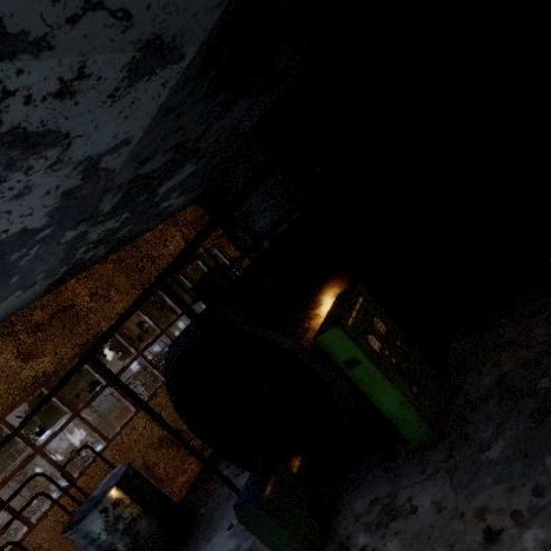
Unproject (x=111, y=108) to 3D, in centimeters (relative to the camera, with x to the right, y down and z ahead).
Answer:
(-245, -247, 720)

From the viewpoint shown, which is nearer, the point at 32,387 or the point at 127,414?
the point at 32,387

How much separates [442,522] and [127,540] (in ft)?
24.8

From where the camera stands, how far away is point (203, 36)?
7604mm

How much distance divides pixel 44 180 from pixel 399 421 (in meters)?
6.69

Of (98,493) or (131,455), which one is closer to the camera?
(98,493)

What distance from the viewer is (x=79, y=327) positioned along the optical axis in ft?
44.5

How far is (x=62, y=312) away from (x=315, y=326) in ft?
31.6

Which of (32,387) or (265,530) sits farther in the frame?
(32,387)

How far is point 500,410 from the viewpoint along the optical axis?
5.84 meters

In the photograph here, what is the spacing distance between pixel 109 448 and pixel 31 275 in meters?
5.04

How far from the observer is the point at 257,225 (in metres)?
19.6

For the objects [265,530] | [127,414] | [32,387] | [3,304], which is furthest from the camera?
[127,414]

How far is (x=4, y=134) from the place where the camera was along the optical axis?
572 centimetres

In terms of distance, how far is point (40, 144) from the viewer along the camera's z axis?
651 cm

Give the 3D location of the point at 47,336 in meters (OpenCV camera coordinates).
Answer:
(-6.35, 1.80, 12.85)

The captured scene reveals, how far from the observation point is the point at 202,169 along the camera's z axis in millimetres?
15572

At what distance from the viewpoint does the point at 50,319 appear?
13.2 meters

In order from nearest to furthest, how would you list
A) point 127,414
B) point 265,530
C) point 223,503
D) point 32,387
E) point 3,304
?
1. point 265,530
2. point 223,503
3. point 3,304
4. point 32,387
5. point 127,414

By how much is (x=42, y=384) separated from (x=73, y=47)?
31.1ft

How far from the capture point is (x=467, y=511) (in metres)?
4.87

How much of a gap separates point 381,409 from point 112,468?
28.2 ft

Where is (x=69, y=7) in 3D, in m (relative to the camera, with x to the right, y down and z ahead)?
(-2.01, -2.61, 4.85)
